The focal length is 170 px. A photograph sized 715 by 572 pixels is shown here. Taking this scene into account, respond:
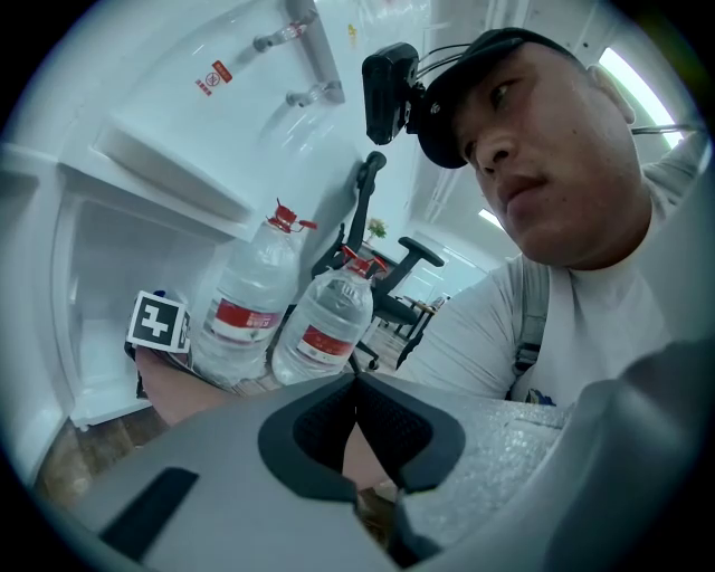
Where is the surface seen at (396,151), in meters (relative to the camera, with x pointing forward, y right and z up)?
(1.356, 0.361, 1.299)

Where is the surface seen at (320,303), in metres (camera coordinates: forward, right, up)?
(0.517, -0.121, -0.056)

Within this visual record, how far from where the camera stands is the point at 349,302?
0.529m

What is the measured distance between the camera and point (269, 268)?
1.262ft

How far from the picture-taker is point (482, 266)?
392.8 centimetres

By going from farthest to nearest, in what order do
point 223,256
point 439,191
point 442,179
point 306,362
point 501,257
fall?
point 501,257 → point 439,191 → point 442,179 → point 306,362 → point 223,256

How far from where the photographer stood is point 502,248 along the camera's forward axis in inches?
145.90

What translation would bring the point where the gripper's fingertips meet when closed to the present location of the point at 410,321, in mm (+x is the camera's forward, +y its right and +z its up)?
(715, 256, -129)

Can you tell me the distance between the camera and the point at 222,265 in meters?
0.271

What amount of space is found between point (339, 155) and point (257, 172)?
74.4 centimetres

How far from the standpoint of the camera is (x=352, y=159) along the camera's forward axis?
2.869 feet

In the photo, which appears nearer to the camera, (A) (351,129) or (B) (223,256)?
(B) (223,256)

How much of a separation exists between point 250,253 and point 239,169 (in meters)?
0.201

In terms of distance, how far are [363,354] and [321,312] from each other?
2.483 feet

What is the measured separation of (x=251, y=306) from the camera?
37.4 cm

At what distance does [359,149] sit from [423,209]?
3.835 m

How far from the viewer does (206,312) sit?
27.3cm

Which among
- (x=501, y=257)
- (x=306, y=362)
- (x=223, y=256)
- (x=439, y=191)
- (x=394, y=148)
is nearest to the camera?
(x=223, y=256)

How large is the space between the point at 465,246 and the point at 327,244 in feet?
14.274

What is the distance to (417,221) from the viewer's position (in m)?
4.449

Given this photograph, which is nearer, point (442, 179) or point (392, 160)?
point (392, 160)

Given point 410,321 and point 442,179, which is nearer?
point 410,321

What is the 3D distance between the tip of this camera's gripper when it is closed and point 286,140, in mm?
349

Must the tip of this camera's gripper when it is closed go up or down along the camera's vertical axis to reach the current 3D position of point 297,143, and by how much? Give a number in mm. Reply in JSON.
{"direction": "up", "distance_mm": 312}

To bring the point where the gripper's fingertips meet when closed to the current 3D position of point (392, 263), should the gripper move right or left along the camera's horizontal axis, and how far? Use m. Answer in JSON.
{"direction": "right", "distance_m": 0.270}

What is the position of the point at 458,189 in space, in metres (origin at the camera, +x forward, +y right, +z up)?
(3.299, 2.344, 2.259)

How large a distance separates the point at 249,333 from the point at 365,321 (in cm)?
36.5
